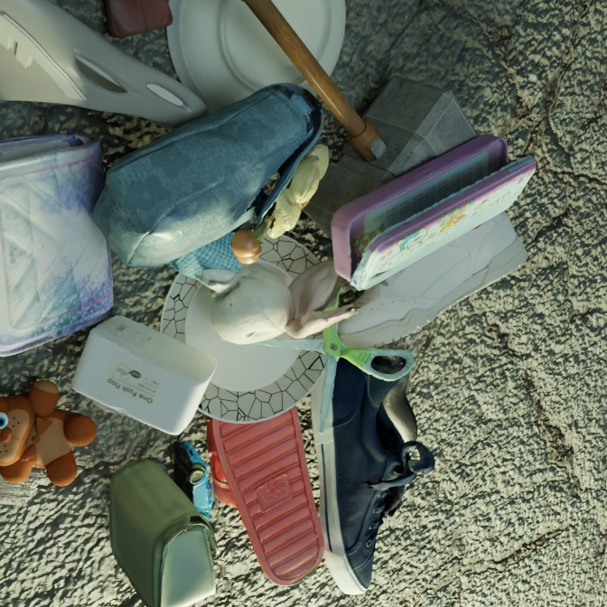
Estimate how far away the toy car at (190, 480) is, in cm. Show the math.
Edge pixels: (175, 442), (207, 520)
Real span across the view ≈ 8.5 cm
Span in pixels = √((207 - 175)² + (520 - 442)²) = 84 px
Focal length ≈ 830 px
Depth = focal length × real span / span in pixels = 830 × 8.5 / 84 = 84.0 cm
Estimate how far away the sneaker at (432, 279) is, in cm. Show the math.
Edge pixels: (342, 338), (520, 237)
Real span across the view ≈ 21.6 cm
Span in pixels = √((520 - 342)² + (338 - 237)²) = 205 px
Depth = focal length × real span / span in pixels = 830 × 21.6 / 205 = 87.5 cm
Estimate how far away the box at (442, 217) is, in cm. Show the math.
Edge pixels: (334, 268), (532, 157)
Real span across the view ≈ 20.8 cm
Span in pixels = √((532 - 334)² + (268 - 157)²) = 227 px
Depth = focal length × real span / span in pixels = 830 × 20.8 / 227 = 76.1 cm
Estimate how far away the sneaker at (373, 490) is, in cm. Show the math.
Edge pixels: (343, 359), (361, 594)
Real span across the view ≈ 25.4 cm
Span in pixels = √((361 - 343)² + (594 - 359)²) = 236 px
Depth = focal length × real span / span in pixels = 830 × 25.4 / 236 = 89.3 cm
